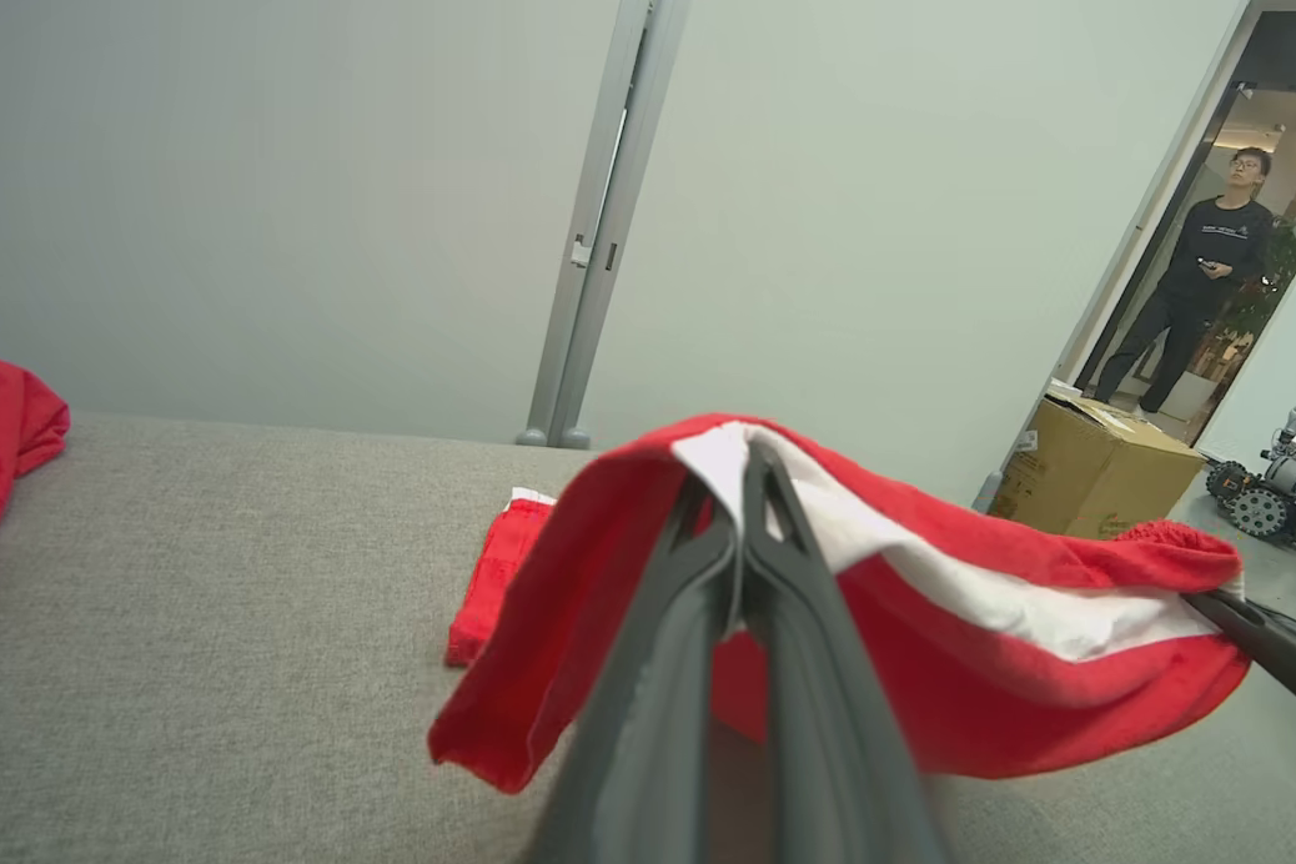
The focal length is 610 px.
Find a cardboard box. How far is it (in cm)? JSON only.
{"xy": [1098, 478], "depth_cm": 110.3}
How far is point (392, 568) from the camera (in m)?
0.29
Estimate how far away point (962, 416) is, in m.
1.09
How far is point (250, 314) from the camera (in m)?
0.56
